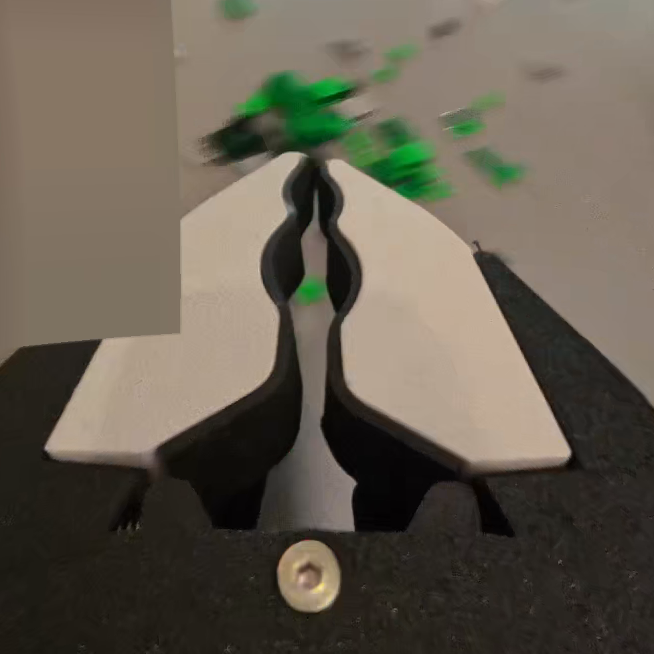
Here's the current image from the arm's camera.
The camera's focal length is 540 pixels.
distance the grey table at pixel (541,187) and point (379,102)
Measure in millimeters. 95
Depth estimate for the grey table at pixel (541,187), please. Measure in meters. 0.271
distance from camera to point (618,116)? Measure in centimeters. 33.6
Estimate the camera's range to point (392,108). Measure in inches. 10.2
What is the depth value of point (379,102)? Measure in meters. 0.258
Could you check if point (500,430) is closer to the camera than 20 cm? Yes
